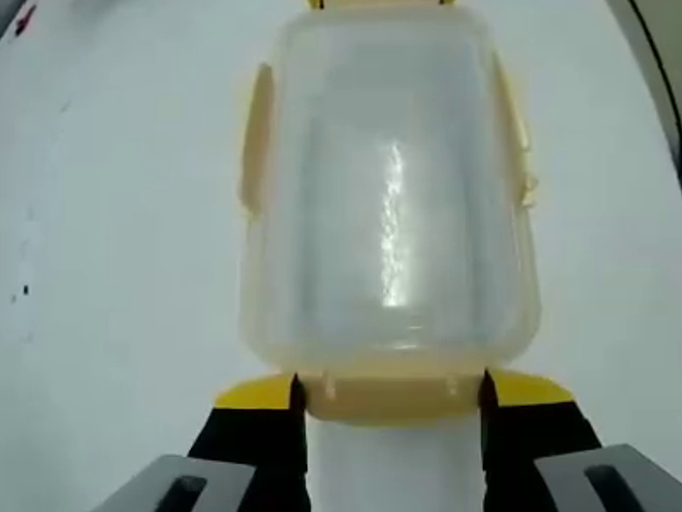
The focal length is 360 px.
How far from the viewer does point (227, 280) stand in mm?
233

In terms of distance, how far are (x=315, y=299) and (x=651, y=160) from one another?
265 millimetres

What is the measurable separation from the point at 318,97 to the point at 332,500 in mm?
257

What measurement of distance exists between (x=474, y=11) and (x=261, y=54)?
0.626 ft

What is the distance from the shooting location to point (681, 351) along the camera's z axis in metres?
0.17

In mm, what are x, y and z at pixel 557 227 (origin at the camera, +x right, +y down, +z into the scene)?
(137, -15, 203)

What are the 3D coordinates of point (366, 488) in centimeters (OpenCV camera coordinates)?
(1.0, 14.4, 19.1)

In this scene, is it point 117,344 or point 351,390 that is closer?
point 351,390

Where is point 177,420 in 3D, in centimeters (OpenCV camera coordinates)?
(-11.6, 11.7, 22.0)

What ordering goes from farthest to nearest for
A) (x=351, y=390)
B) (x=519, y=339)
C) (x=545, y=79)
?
(x=545, y=79)
(x=519, y=339)
(x=351, y=390)

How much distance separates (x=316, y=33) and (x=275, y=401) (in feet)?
0.80

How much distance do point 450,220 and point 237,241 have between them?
0.14 metres

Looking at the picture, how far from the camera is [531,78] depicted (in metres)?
0.23

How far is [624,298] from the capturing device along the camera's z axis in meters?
0.18

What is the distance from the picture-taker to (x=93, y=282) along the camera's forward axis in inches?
10.00

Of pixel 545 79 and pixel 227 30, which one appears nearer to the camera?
pixel 545 79

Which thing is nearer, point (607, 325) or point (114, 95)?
point (607, 325)

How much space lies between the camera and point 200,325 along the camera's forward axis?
230 mm

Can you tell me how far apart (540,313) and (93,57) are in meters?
0.53

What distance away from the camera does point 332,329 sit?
0.19 m

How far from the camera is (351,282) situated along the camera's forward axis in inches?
7.53

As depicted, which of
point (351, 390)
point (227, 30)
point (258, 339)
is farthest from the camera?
point (227, 30)

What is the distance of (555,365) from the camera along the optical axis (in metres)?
0.19
